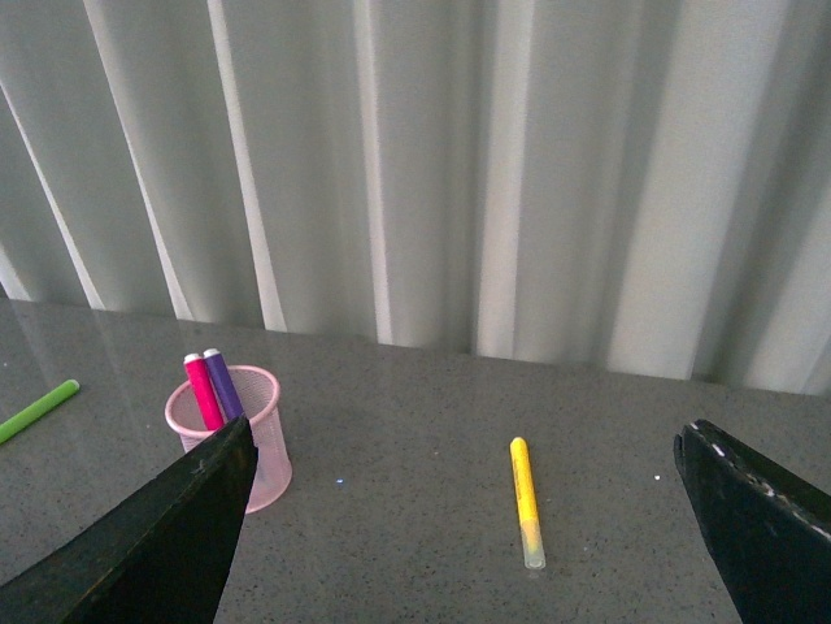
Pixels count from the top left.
**Question:** What's the hand-relative offset to the yellow marker at (527, 502)? Tell me briefly.
**Answer:** Roughly 85 millimetres right, 279 millimetres down and 220 millimetres forward.

**Question:** Approach-axis distance from fingertips to the cup at (269, 471), please. Tell me briefly.
**Answer:** Around 235 millimetres forward.

**Question:** Tell me whether the cup at (269, 471) is above or below the gripper axis in the wrist view, and how far. Answer in a sentence.
**Answer:** Nudge it 259 millimetres down.

**Question:** Which way must you shift to be aligned with the cup at (269, 471): left or right? Tell me briefly.
**Answer:** The cup at (269, 471)? left.

